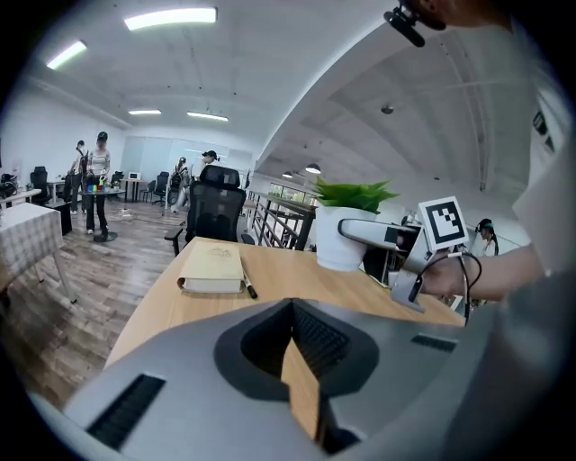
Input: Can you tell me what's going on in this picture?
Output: In a large open office, someone holds a gripper device up to a potted green plant on a wooden desk with a book and a pen, while other people stand in the background.
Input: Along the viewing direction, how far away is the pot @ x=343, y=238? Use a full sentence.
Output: From the look of it, the pot @ x=343, y=238 is 19 cm from the camera.
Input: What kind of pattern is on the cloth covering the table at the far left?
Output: It has a checked pattern in pale tones.
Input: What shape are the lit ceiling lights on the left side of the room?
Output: They are long, narrow rectangles.
